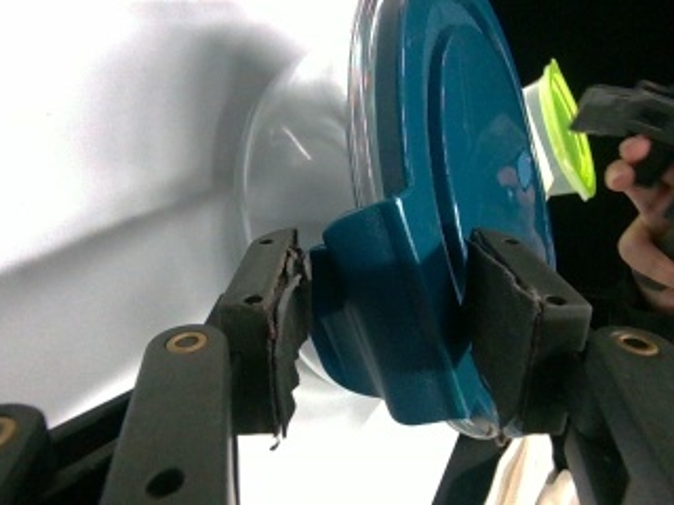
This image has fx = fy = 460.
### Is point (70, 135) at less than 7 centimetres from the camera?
No

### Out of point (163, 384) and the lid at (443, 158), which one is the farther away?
The lid at (443, 158).

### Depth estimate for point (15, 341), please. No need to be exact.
Maybe 10 centimetres.

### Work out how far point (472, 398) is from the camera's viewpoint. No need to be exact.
Approximately 10 centimetres.

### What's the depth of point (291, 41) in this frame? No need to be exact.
Roughly 20 centimetres.

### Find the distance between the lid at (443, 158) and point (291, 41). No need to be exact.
That's roughly 13 centimetres.

